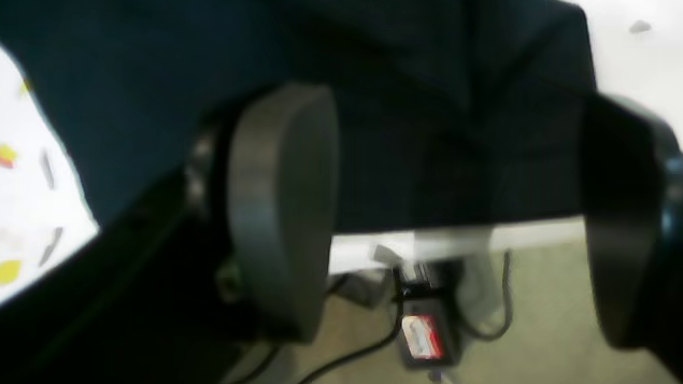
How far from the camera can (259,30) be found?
0.539 feet

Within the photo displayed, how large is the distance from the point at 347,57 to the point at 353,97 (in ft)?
0.039

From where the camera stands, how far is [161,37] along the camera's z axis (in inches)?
6.88

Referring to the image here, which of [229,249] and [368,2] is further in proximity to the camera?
[368,2]

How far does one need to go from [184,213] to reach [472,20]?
98mm

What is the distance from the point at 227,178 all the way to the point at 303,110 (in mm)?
17

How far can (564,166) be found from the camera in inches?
6.36

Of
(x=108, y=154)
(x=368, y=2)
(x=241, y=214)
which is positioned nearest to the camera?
(x=241, y=214)

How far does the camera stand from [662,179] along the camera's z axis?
75 mm

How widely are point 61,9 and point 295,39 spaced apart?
71 millimetres

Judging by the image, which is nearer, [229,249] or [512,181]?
[229,249]

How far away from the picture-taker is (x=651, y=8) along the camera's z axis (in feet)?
0.470

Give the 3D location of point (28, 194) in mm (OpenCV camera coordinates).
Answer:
(-112, 1, 240)

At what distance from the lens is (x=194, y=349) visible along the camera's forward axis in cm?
8.8

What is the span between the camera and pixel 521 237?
17.1cm

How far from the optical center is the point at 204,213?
3.42 inches

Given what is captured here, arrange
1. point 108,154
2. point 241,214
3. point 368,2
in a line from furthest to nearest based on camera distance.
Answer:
point 108,154 → point 368,2 → point 241,214

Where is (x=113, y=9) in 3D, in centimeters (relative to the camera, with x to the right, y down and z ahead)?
(-6.2, -5.1, 17.8)

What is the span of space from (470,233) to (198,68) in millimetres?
92

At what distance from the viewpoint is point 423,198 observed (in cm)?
18.1

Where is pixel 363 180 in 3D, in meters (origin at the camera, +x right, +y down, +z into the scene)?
(0.007, -0.004, 0.185)
